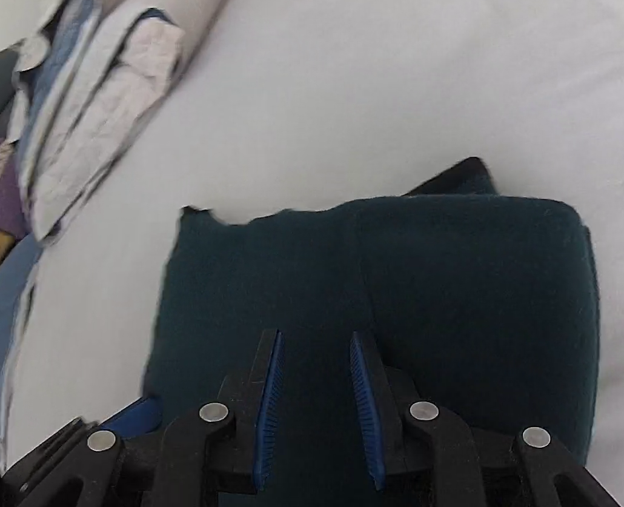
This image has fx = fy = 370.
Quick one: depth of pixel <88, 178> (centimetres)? about 67.5 centimetres
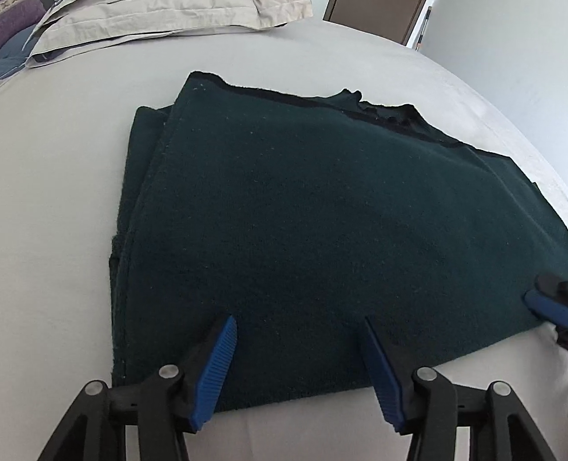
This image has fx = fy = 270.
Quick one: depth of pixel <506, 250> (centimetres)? about 17.5 centimetres
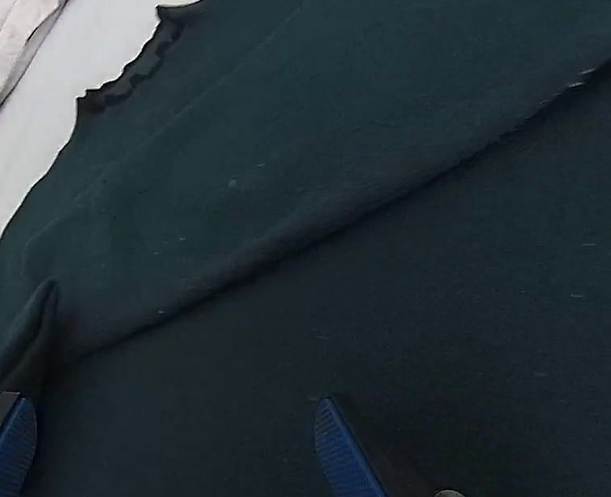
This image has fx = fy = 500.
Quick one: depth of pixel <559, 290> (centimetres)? about 11.3 centimetres
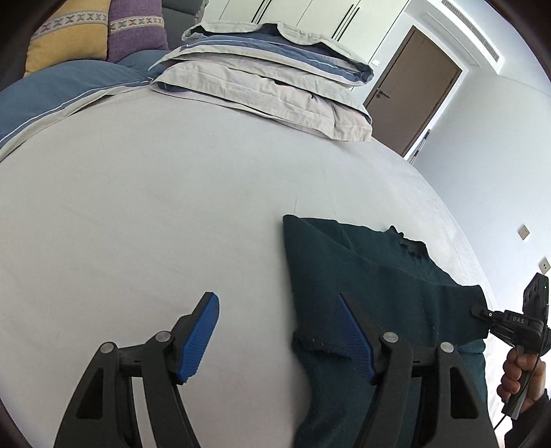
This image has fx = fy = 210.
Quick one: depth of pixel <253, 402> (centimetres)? about 12.3 centimetres
